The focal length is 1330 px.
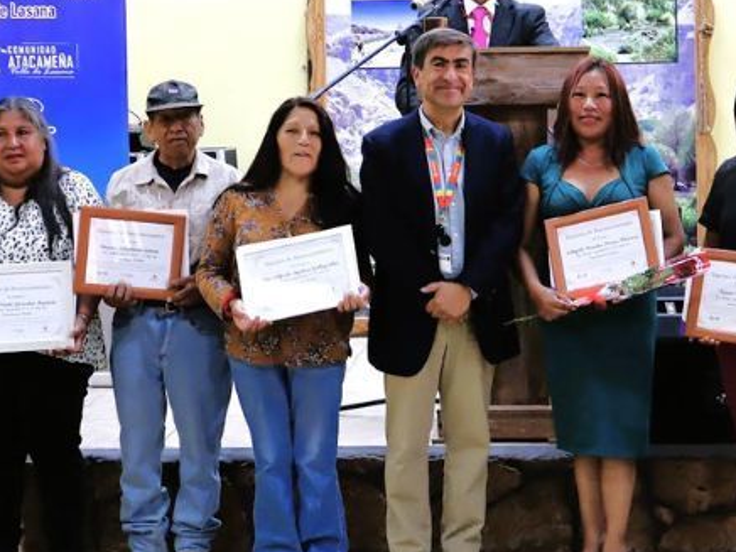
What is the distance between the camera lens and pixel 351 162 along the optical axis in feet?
23.4

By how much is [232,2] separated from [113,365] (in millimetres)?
3706

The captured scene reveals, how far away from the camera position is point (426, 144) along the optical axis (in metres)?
3.47

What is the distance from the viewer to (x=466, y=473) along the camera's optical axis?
142 inches

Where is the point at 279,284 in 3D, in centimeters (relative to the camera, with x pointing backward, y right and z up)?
(-343, -22, -2)

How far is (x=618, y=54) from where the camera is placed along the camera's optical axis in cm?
674

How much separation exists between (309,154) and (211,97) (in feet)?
12.3

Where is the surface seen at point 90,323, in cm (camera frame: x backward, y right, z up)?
(-370, -75, -13)

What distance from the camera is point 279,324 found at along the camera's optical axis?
3560 mm

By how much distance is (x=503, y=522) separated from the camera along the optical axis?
4029 mm

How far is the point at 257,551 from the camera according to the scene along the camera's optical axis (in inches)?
146

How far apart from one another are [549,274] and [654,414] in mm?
766

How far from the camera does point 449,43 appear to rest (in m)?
3.38

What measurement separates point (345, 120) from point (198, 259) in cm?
349

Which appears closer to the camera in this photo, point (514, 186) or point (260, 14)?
point (514, 186)

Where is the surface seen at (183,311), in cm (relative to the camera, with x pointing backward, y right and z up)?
(-368, -50, -10)

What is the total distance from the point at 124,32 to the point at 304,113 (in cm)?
102

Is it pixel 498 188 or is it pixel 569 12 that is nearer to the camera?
pixel 498 188

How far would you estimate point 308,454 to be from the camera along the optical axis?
3629 millimetres

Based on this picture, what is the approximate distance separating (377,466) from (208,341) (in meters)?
0.72
